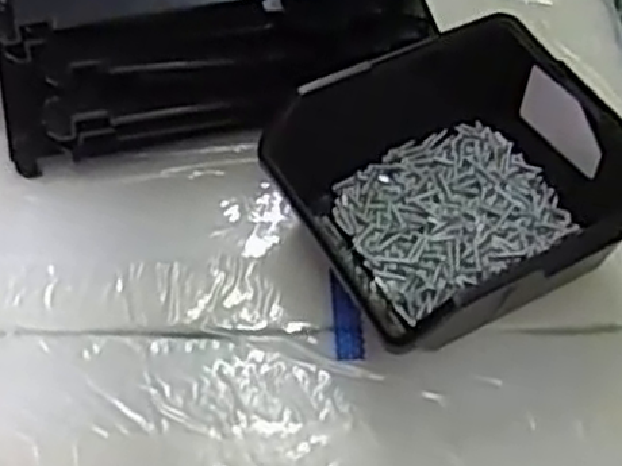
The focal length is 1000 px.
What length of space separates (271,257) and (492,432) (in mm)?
118

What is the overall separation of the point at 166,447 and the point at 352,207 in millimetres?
133

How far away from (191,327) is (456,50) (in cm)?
16.9

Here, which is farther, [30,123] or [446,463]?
[30,123]

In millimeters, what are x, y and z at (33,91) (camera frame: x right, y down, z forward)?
(-127, -65, 451)

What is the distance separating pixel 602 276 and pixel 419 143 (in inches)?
3.91

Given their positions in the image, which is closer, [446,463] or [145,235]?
[446,463]

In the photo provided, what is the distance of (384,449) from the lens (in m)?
0.401

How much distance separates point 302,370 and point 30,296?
0.120 metres

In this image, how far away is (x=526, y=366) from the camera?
0.422 metres

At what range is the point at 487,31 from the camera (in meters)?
0.450

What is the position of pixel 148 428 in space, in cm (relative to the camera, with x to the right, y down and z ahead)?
(-6.3, 7.5, 39.9)

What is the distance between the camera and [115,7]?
1.433 ft

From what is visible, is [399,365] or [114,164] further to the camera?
[114,164]

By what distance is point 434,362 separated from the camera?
16.58 inches

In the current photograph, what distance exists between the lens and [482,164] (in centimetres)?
47.0

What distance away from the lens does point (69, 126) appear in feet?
1.441

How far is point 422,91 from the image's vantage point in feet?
1.493

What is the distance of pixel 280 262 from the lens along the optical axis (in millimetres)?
447

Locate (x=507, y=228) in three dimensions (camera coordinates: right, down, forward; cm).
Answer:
(8.5, -0.2, 44.4)

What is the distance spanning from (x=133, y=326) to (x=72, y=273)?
0.038 metres
